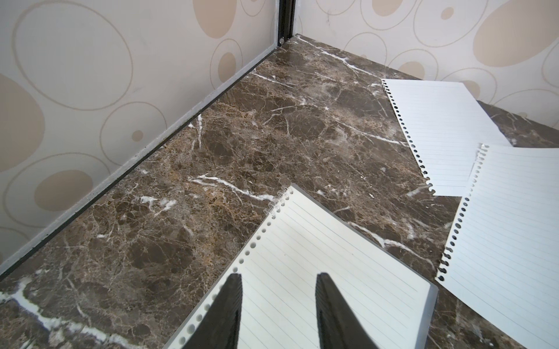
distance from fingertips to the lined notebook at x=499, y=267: 28.6 centimetres
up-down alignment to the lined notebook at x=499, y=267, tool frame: 10.0 centimetres down
